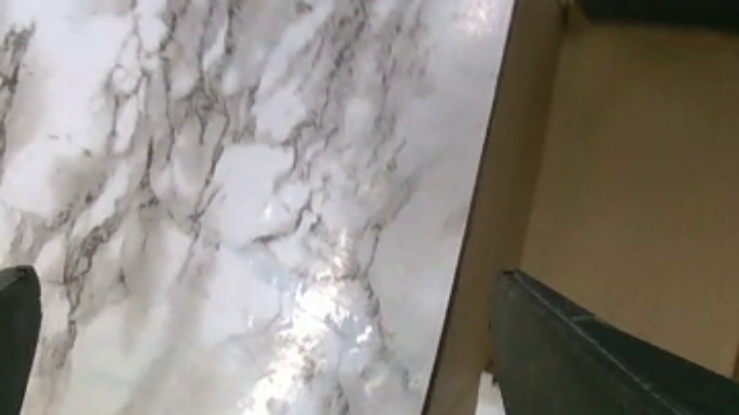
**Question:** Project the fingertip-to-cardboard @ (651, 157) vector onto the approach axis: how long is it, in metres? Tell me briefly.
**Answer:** Close to 0.108m.

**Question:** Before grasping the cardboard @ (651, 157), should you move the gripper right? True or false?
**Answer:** true

